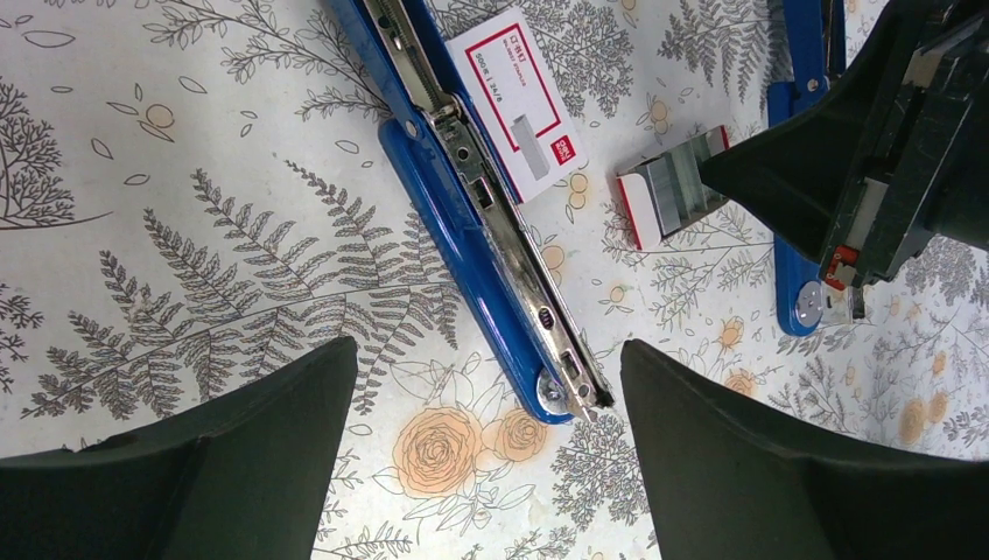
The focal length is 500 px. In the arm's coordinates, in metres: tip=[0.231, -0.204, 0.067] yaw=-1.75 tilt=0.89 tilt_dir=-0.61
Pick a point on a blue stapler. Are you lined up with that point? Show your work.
Blue stapler: pixel (437, 145)
Where the gripper would land if lowered straight down: (422, 319)
Error right in the image ≈ -0.005 m (as if seen from straight overhead; perspective puts the point's pixel right of the landing spot)
Error up in the image ≈ 0.064 m
Image right, in the arm's axes = (cos(yaw), sin(yaw)) = (cos(-1.75), sin(-1.75)) = (-0.178, -0.984)
Image up, in the arm's axes = (-sin(yaw), cos(yaw)) = (0.984, -0.178)
Move = error right · image right + error up · image up = -0.005 · (-0.178, -0.984) + 0.064 · (0.984, -0.178) = (0.064, -0.006) m
New position = tip + move = (0.231, -0.204) + (0.064, -0.006) = (0.295, -0.210) m
Length of the move = √(0.064² + (-0.006)²) = 0.064 m
Lined up (within 0.02 m)? 0.064 ≥ 0.02, so no
